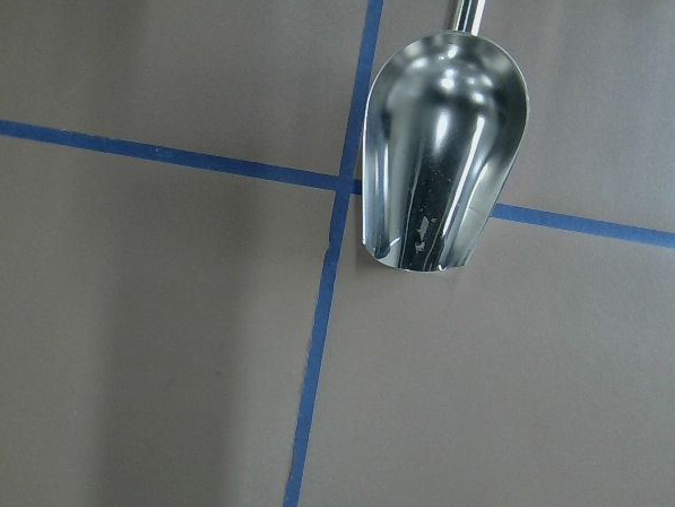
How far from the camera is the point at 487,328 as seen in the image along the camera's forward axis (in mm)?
356

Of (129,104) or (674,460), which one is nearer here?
(129,104)

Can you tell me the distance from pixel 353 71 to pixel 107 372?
0.846 ft

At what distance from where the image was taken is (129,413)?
34.8 centimetres

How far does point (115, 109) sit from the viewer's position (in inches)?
13.42

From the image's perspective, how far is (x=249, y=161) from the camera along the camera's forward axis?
0.35m

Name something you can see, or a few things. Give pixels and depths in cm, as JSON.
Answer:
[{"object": "metal scoop", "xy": [443, 155], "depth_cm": 31.8}]

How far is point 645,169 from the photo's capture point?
35.7 centimetres

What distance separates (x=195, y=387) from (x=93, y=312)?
0.274ft

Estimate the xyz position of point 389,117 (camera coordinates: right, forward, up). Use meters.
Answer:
(0.032, 0.319, 0.083)

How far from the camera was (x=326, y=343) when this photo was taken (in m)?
0.35

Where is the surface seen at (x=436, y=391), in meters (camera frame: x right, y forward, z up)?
(0.067, 0.356, -0.093)

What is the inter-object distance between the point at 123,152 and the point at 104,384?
15.4 centimetres

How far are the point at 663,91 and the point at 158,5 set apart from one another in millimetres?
343

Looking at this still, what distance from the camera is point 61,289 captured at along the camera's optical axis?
1.126ft

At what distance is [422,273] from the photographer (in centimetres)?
35.3

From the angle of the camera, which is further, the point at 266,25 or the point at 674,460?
the point at 674,460
